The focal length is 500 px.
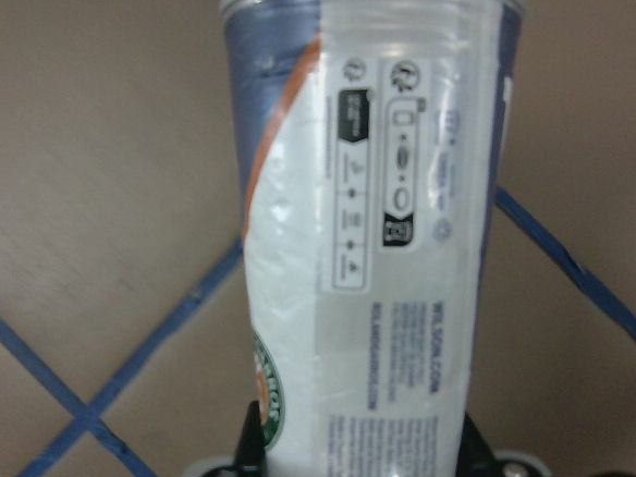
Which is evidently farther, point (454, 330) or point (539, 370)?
point (539, 370)

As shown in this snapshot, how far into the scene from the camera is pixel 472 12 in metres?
0.101

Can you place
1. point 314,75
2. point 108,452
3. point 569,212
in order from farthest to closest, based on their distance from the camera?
point 108,452
point 569,212
point 314,75

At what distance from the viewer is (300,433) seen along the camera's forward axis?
120 mm

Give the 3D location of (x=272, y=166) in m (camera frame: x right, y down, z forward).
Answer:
(-0.010, -0.016, 0.110)

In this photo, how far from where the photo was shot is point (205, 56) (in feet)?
0.872

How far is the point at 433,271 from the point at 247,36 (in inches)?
2.56

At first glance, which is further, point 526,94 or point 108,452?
point 108,452

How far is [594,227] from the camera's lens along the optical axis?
25.1 cm

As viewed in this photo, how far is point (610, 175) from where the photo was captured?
9.83 inches

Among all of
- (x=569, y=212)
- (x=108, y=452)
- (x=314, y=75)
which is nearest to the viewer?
(x=314, y=75)

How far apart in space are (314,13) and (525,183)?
187mm

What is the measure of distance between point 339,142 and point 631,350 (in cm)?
22.5

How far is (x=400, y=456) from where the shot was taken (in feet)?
0.389

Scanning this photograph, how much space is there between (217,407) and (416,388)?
0.589ft

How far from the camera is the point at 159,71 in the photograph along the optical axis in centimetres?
26.8

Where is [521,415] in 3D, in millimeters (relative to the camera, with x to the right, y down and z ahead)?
(104, 90, 255)

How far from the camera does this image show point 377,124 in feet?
0.334

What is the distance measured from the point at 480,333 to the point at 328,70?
0.195m

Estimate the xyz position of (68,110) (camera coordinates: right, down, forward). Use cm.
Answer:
(-13.5, -6.9, 27.2)

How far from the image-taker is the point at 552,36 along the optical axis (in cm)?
25.1

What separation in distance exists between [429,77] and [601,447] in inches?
9.39
